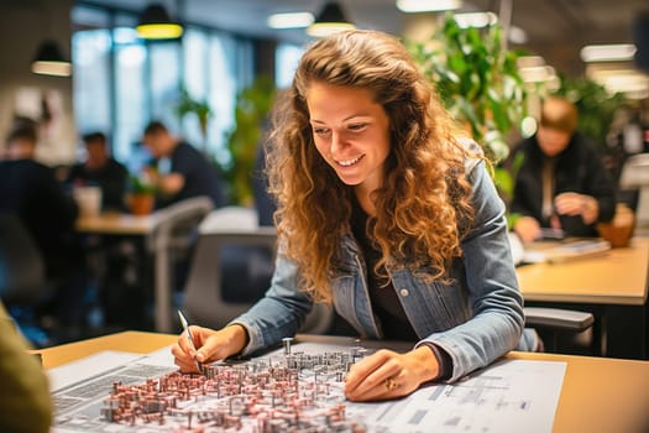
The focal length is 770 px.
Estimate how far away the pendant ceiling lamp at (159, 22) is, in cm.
598.8
